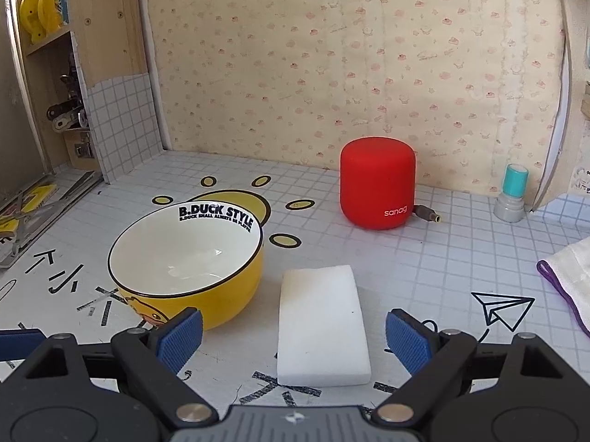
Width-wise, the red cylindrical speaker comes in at 7.5 cm.
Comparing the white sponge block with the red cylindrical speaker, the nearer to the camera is the white sponge block.
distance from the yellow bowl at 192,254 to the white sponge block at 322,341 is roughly 13.4 cm
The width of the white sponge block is 5.8 cm.
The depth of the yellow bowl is 28.2 cm.
